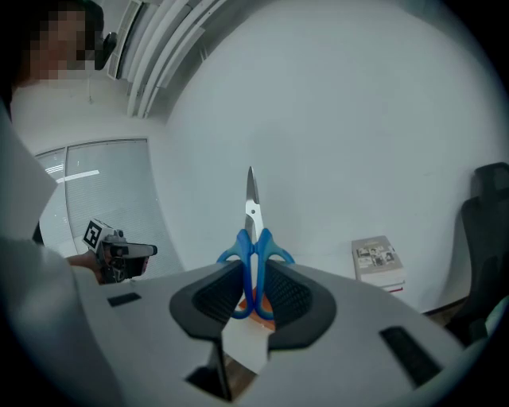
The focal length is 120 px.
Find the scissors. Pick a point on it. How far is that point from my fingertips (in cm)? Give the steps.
Where the fingertips would meet: at (247, 258), depth ~ 10.7 cm
Scissors: at (264, 246), depth ~ 11.0 cm
Forward = object depth - fingertip depth = 11.0 - 10.7 = 0.3 cm
Right of the fingertips ~ 1.6 cm
Down from the fingertips ~ -1.0 cm
Straight-line distance = sqrt(forward**2 + right**2 + down**2) = sqrt(0.3**2 + 1.6**2 + (-1.0)**2) = 1.9 cm
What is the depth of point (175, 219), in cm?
122.1
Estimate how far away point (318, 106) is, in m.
0.416
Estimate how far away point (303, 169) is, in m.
0.541
